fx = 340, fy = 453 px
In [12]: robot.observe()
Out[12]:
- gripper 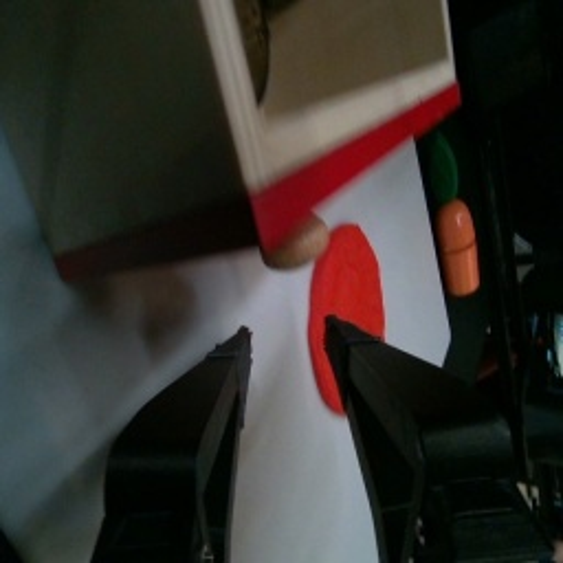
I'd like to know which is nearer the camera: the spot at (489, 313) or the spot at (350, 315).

spot at (350, 315)

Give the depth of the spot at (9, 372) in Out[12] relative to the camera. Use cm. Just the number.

9.5

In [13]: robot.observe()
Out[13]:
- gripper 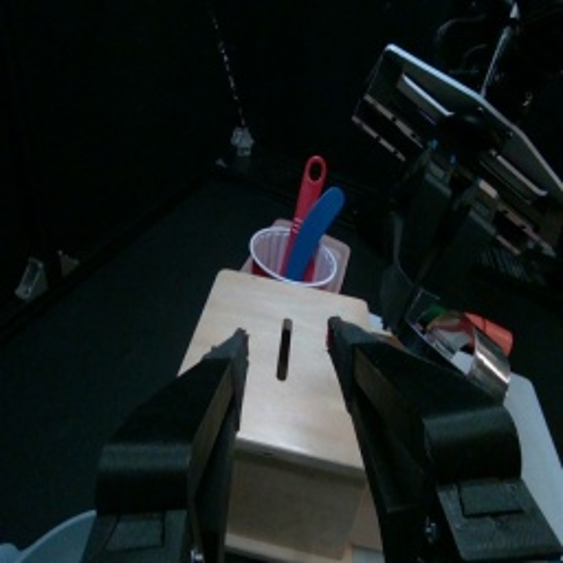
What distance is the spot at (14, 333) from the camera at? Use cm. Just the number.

38.3

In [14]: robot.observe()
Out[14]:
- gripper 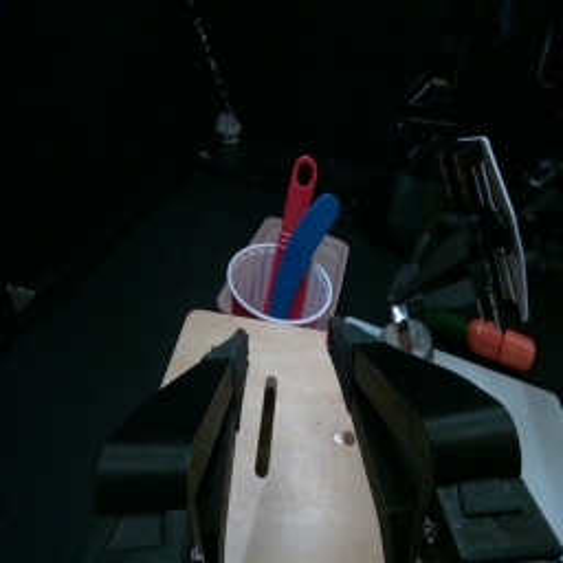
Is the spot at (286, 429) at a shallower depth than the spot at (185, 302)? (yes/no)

Yes

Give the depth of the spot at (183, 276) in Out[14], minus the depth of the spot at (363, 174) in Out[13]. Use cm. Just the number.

-41.8

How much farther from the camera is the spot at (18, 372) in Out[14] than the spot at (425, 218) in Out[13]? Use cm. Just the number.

15.4

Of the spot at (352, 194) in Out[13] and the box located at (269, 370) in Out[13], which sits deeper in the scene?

spot at (352, 194) in Out[13]

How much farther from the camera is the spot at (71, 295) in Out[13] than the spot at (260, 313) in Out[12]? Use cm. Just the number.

27.2

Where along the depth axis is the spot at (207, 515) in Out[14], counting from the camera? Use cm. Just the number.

10.0

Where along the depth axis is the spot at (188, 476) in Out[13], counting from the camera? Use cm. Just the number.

7.0

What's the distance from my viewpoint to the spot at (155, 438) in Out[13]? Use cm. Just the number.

7.4

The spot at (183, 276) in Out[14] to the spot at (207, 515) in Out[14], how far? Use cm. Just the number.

40.8

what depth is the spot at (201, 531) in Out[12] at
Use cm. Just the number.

7.2

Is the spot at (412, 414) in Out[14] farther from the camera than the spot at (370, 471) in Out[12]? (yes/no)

No

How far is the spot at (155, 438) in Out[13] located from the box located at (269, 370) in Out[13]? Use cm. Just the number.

18.7

